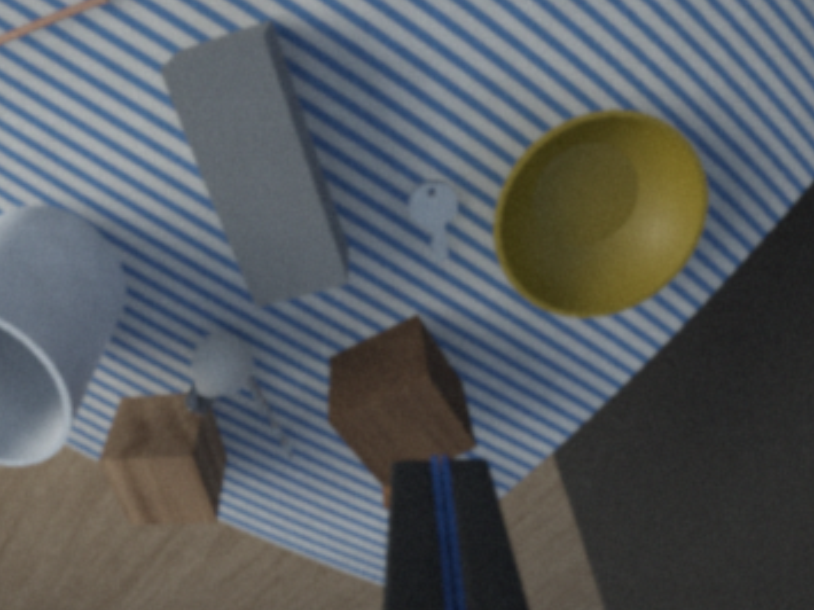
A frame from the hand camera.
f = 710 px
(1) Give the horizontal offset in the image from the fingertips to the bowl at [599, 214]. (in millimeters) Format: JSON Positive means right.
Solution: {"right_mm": 96}
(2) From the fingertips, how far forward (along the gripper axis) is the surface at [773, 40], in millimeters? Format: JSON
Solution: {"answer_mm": 216}
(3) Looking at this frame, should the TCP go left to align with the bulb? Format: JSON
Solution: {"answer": true}
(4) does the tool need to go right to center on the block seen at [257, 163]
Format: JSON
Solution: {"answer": false}
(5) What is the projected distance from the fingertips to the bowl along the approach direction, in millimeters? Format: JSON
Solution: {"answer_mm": 211}
